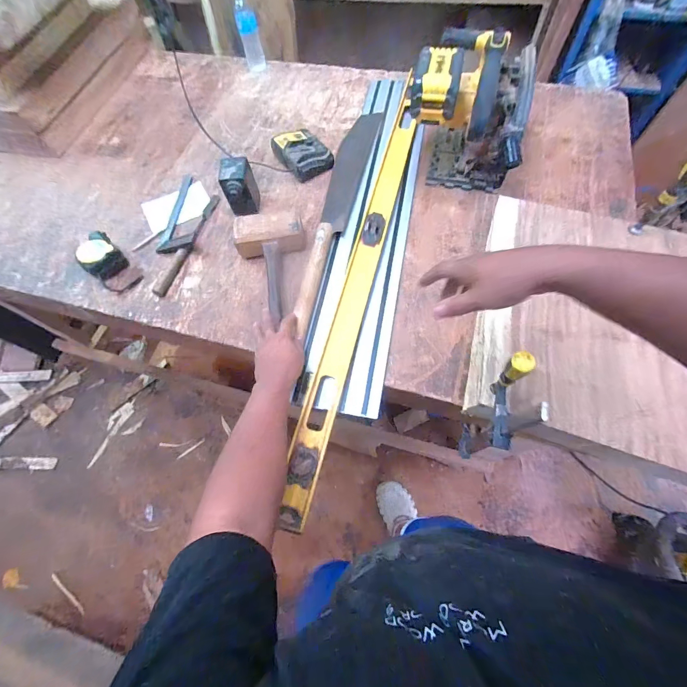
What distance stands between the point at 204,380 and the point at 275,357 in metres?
1.165

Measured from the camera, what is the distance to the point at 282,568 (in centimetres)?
119.8

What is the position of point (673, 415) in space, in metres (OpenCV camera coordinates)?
(0.485, 0.106, 0.496)

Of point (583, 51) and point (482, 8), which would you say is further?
point (482, 8)

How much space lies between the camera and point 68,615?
1.169m

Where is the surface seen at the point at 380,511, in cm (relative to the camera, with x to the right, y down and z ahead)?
(14.1, 64.0, 128.3)

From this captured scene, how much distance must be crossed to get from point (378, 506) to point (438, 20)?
2.365 meters

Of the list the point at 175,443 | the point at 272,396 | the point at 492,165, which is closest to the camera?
the point at 272,396

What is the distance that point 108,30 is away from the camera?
104.9 cm

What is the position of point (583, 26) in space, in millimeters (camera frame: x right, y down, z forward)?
(964, -1275, 1355)

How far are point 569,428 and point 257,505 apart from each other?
452mm

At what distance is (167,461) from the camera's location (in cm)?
144.6

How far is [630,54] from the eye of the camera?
4.913 feet

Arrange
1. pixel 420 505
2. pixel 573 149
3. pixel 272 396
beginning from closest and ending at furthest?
pixel 272 396, pixel 573 149, pixel 420 505

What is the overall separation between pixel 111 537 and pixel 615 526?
1.907 m

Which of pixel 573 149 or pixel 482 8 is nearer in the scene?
pixel 573 149

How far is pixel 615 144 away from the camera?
81.9 centimetres

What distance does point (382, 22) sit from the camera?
1.841 m

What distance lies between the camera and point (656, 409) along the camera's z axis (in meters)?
0.502

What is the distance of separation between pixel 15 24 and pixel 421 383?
3.951 feet

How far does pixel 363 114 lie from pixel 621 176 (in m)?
0.663

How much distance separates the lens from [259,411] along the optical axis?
0.467m
